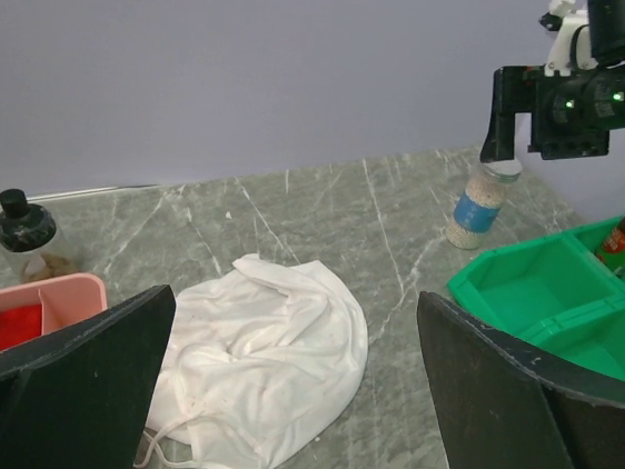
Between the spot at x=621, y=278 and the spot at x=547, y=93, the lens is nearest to the spot at x=547, y=93.
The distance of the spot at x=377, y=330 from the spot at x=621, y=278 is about 42 centimeters.
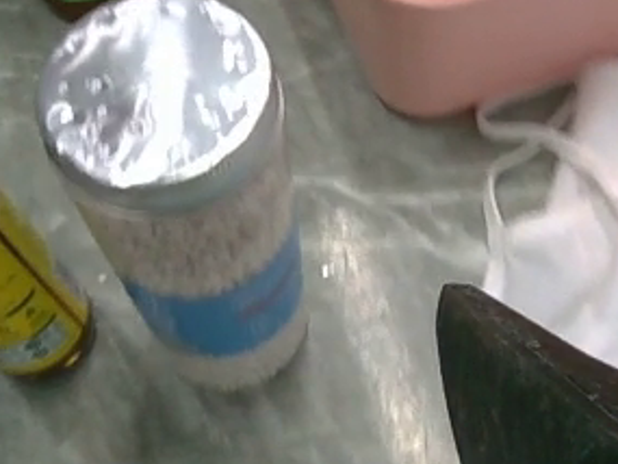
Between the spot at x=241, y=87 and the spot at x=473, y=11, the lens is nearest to the spot at x=241, y=87.
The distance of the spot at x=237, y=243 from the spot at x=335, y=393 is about 11 centimeters.
